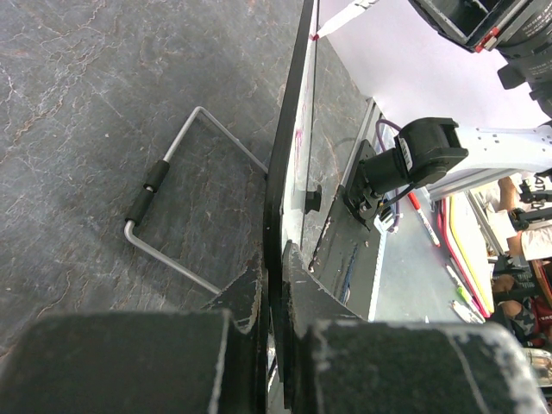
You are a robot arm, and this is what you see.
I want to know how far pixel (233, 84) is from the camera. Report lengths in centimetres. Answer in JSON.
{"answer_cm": 37.9}
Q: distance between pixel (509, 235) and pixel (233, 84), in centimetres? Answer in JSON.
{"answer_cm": 146.2}
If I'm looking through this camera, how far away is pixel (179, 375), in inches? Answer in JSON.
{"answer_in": 1.1}
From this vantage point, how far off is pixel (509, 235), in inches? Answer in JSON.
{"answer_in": 55.3}
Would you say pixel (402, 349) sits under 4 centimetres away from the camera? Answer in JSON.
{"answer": true}
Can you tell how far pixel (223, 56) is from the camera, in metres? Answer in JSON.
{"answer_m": 0.383}
